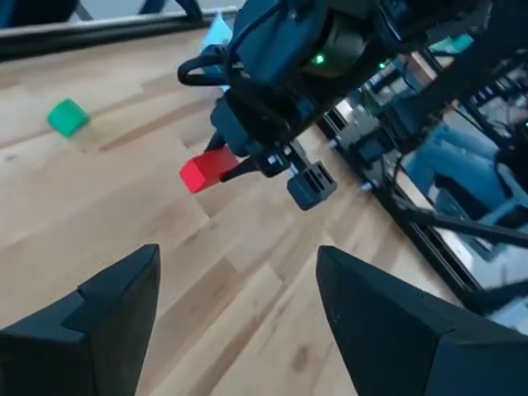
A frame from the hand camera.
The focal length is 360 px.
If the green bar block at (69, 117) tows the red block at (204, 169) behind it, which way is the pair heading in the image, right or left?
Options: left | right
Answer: left
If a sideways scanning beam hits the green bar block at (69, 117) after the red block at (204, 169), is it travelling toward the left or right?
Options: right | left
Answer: left
